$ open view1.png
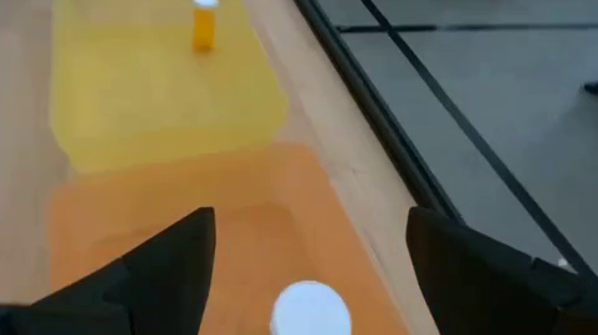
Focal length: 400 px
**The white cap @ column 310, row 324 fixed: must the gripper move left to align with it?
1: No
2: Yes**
1

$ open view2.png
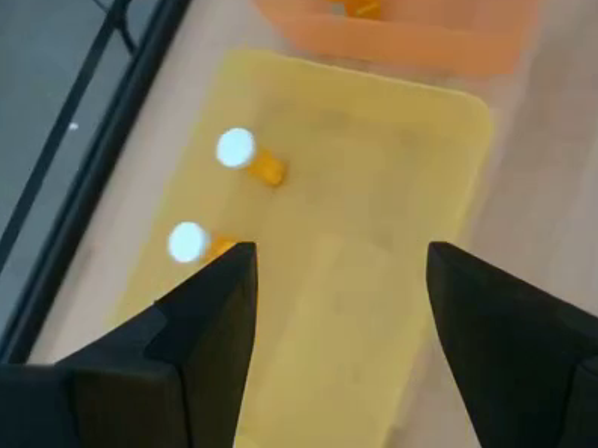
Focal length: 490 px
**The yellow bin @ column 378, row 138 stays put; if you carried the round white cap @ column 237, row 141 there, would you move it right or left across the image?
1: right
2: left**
1

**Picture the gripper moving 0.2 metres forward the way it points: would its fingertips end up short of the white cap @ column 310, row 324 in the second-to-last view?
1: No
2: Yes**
1

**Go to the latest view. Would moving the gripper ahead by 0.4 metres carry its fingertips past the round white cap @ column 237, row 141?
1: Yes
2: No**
1

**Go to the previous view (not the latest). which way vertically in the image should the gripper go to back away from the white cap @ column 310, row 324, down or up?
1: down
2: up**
2

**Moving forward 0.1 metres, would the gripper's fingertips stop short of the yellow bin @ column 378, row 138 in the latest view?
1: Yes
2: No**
1

